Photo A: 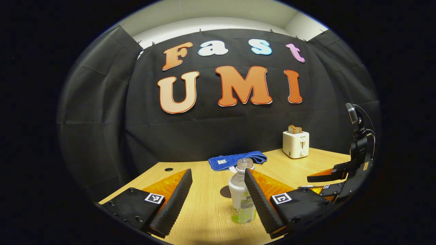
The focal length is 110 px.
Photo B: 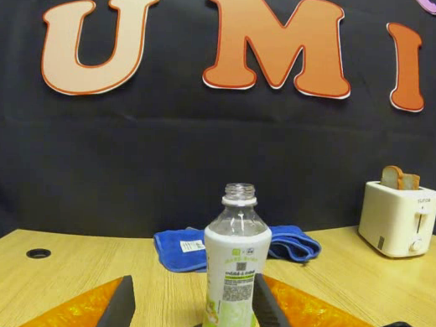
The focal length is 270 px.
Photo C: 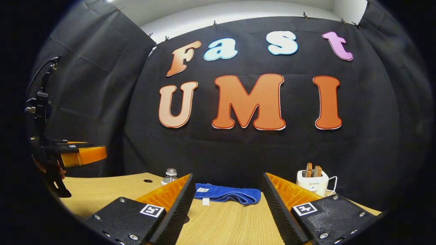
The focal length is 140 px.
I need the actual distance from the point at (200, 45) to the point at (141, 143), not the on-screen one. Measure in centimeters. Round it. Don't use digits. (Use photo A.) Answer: Ninety-eight centimetres
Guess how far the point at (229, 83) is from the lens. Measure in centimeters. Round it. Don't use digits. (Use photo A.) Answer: Sixty-one centimetres
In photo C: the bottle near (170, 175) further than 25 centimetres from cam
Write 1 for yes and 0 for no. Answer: 1
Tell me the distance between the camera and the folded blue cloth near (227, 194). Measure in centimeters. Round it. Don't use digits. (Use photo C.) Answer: Forty-eight centimetres
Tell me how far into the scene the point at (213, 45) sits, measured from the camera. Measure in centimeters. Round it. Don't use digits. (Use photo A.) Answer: Sixty-six centimetres
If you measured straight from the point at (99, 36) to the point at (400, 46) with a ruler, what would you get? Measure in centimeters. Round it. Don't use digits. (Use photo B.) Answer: Seventy-eight centimetres
